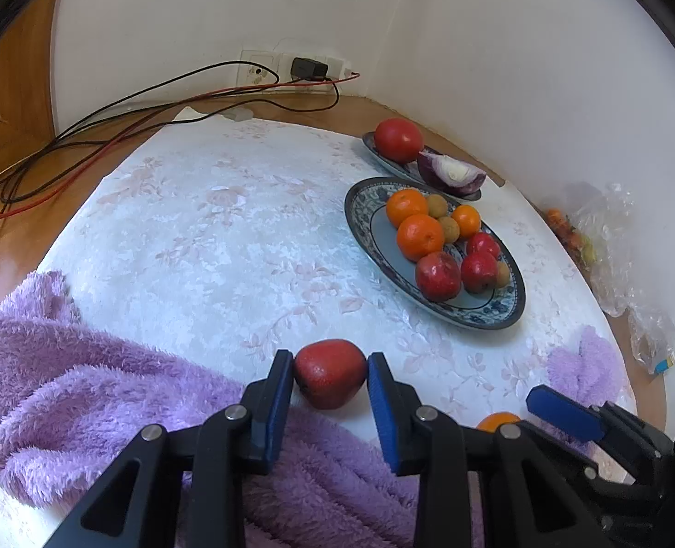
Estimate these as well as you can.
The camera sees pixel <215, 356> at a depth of twelve centimetres.
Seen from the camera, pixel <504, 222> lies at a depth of thirty-five centimetres.
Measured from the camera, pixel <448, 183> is twenty-eight centimetres away.
